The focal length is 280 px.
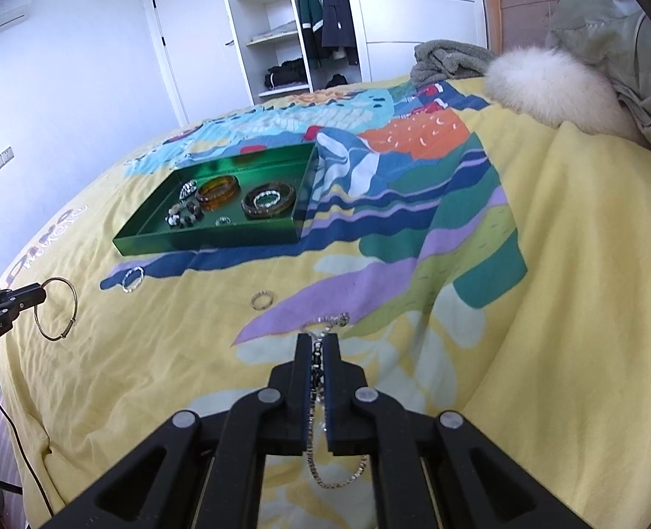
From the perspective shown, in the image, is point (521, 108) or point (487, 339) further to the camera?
point (521, 108)

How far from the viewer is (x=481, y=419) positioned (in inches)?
4.05

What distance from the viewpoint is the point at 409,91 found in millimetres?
695

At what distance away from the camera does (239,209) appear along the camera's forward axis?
380mm

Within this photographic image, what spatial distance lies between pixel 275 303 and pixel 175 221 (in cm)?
24.9

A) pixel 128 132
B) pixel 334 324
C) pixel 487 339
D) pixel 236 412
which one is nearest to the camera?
pixel 236 412

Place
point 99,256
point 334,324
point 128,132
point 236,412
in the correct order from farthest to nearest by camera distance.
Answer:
point 128,132
point 99,256
point 334,324
point 236,412

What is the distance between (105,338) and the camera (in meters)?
0.244

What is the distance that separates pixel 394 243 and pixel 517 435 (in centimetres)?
20.4

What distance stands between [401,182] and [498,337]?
24.0 centimetres

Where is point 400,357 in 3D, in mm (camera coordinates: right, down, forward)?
(51, 63, 175)

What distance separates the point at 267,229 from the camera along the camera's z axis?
29.5 cm

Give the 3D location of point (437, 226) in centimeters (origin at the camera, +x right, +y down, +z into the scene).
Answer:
(10.4, -3.5, 24.1)

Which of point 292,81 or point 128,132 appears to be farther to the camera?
point 128,132

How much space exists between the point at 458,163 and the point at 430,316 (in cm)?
19.1

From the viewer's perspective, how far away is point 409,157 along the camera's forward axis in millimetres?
363

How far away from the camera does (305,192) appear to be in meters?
0.346

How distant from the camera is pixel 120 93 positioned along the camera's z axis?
58.36 inches

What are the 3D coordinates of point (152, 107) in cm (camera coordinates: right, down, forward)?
(-157.8, -145.7, 187.1)

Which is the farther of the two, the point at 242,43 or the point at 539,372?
the point at 242,43

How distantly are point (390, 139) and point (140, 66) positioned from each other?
262.0 centimetres

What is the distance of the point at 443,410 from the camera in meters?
0.137

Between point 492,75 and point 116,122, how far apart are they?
2.472m
